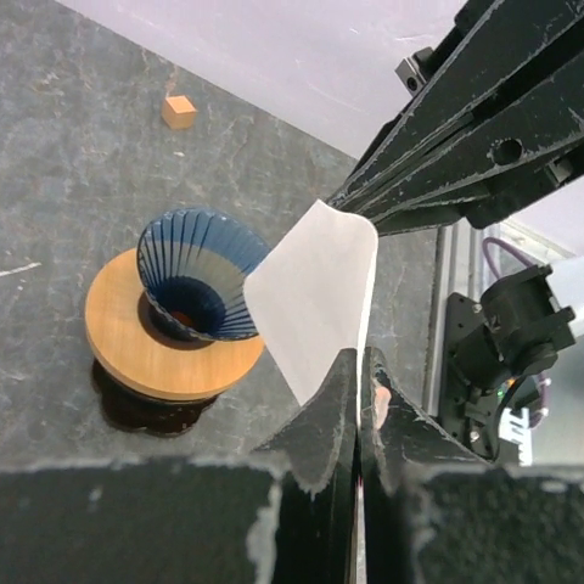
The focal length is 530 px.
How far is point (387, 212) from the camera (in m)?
0.178
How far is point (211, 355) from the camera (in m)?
0.351
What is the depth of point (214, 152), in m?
0.597
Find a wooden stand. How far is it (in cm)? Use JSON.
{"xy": [178, 371], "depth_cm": 33.4}
